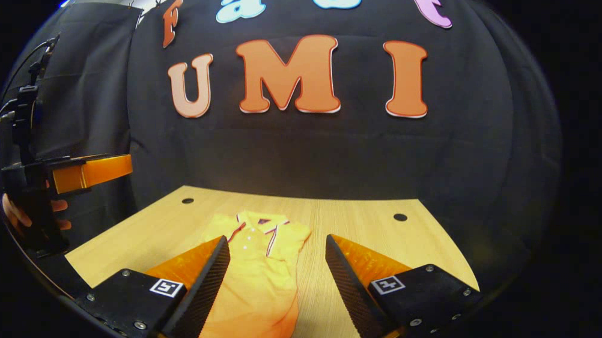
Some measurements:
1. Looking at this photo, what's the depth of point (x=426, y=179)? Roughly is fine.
64 cm
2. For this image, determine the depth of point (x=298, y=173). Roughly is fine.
70 cm
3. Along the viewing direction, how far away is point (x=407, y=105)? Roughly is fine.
53 cm
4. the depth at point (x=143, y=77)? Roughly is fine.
54 cm
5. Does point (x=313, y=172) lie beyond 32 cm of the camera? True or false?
true
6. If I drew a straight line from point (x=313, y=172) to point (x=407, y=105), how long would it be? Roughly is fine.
42 cm
